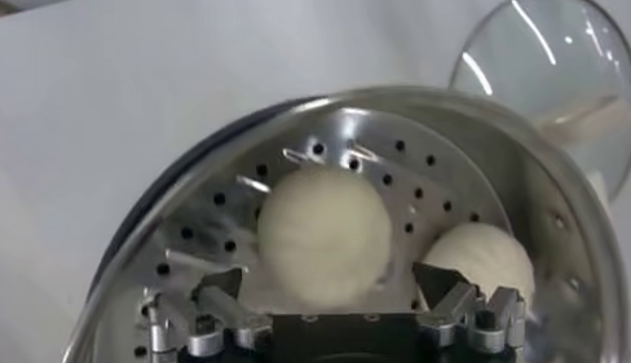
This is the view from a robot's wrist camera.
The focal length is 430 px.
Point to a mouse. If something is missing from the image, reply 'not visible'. not visible
